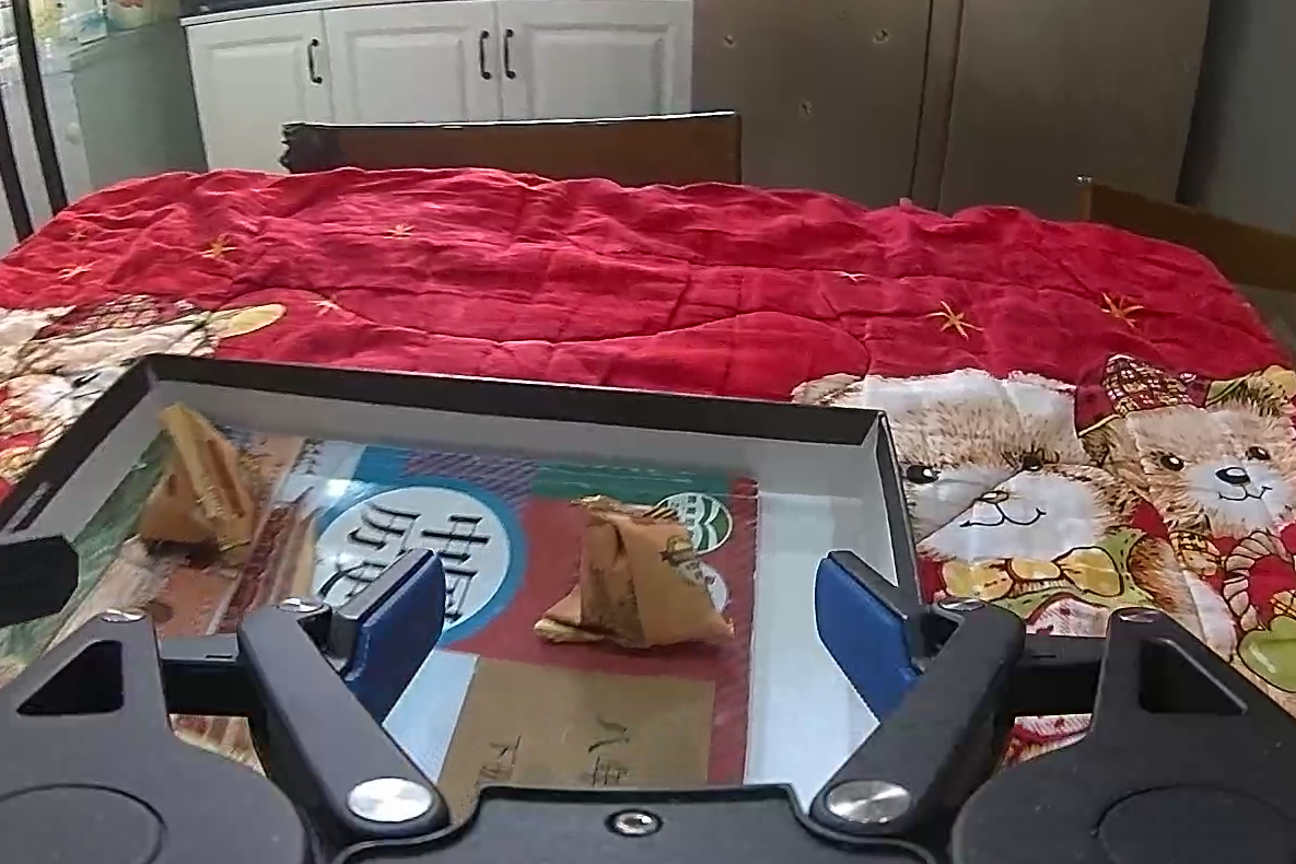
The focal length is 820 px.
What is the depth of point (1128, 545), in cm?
27.6
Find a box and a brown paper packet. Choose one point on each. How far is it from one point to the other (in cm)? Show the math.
Box: pixel (774, 485), depth ≈ 30.4 cm
Brown paper packet: pixel (640, 593), depth ≈ 22.8 cm
Gap in the image plane ≈ 5.5 cm
Depth gap = 30.4 - 22.8 = 7.6 cm
Total distance = √(gap in the image plane² + depth gap²) = √(5.5² + 7.6²) = 9.4 cm
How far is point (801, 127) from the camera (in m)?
1.339
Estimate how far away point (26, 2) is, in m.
1.343
